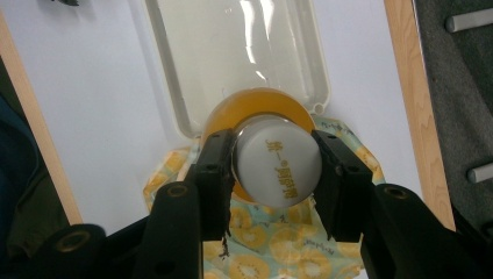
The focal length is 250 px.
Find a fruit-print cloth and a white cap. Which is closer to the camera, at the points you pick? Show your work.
Fruit-print cloth: pixel (279, 247), depth ~ 29.4 cm
White cap: pixel (278, 159), depth ~ 9.0 cm
Compare the depths: 9.0 < 29.4
Closer: white cap
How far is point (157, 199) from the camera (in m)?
0.07
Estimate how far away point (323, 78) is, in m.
0.34
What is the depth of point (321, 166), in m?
0.09
